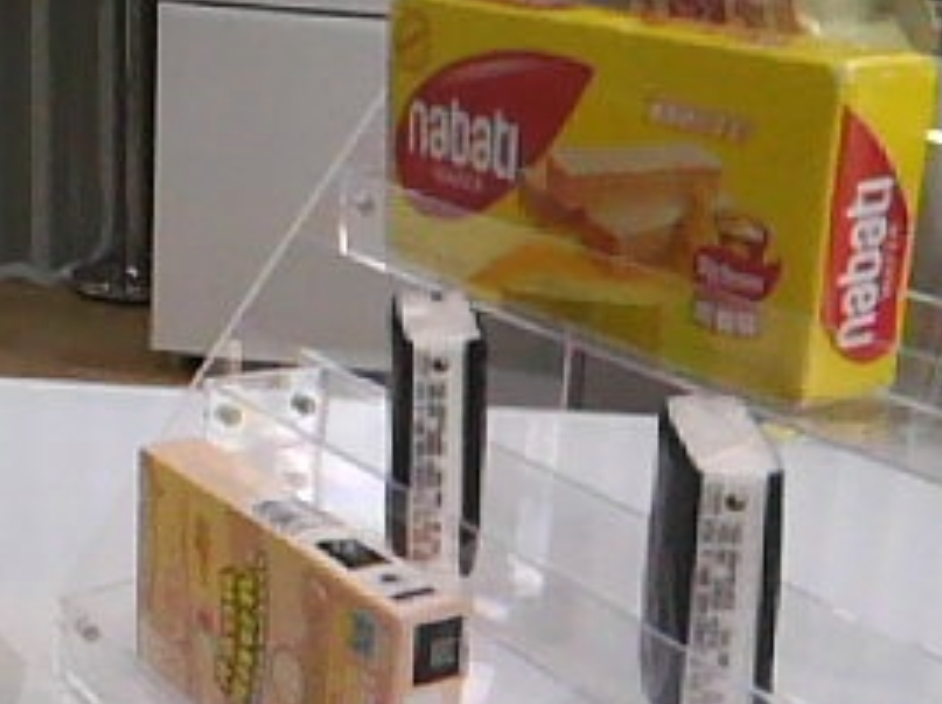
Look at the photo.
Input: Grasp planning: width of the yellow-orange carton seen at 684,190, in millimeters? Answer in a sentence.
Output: The real-world width of the yellow-orange carton seen at 684,190 is close to 93 millimeters.
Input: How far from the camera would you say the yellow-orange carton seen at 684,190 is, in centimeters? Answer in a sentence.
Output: From where the picture was taken, the yellow-orange carton seen at 684,190 is about 47.6 centimeters away.
